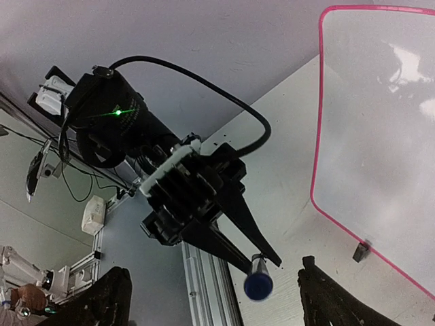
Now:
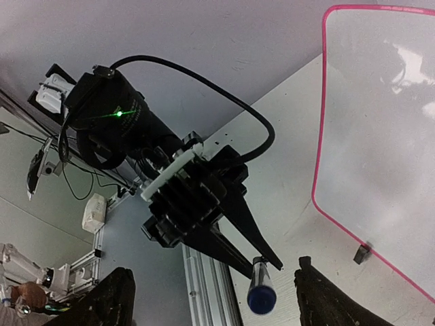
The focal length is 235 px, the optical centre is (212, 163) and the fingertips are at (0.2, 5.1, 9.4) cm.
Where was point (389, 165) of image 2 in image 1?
[387, 162]
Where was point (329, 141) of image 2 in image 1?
[327, 140]
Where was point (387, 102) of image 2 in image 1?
[384, 101]
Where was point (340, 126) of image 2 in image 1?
[338, 125]
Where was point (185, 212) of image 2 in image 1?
[184, 204]
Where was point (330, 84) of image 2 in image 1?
[327, 84]
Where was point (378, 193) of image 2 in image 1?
[377, 191]
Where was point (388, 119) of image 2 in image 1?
[385, 118]
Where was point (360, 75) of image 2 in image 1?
[357, 75]
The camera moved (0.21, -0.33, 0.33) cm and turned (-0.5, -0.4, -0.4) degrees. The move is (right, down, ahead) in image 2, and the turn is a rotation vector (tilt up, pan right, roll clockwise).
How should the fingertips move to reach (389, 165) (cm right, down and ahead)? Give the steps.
In image 1: (387, 162)
Lens distortion: too large to triangulate
Depth by eye ≈ 21.6 cm
Right of the camera ≈ 20.2 cm
Down from the camera ≈ 0.3 cm
Offset = (right, down, depth) - fingertips = (20.2, 0.3, 21.6) - (0.2, 5.1, 9.4) = (20.0, -4.8, 12.2) cm
Between the fingers? no
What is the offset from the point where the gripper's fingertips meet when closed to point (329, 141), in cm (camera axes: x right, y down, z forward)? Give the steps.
In image 1: (327, 140)
Lens distortion: too large to triangulate
Depth by eye ≈ 29.2 cm
Right of the camera ≈ 15.9 cm
Down from the camera ≈ -2.9 cm
Offset = (right, down, depth) - fingertips = (15.9, -2.9, 29.2) - (0.2, 5.1, 9.4) = (15.7, -8.0, 19.8) cm
Between the fingers? no
